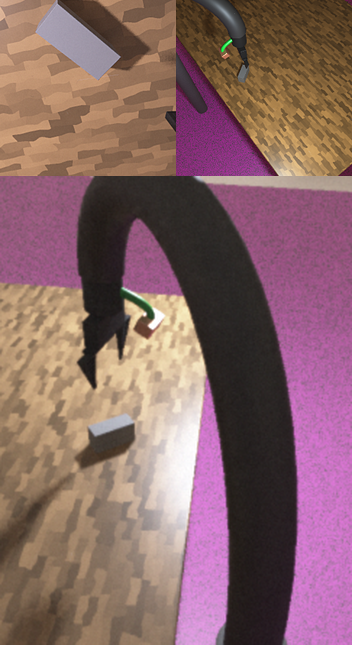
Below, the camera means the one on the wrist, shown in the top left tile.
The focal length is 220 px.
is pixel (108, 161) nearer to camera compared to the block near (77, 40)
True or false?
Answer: false
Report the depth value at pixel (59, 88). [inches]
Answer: 10.4 in
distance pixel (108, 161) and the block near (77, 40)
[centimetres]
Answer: 20.7 cm
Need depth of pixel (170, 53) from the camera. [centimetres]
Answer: 26.1 cm
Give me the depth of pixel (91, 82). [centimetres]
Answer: 26.6 cm
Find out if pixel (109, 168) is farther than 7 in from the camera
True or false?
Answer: true
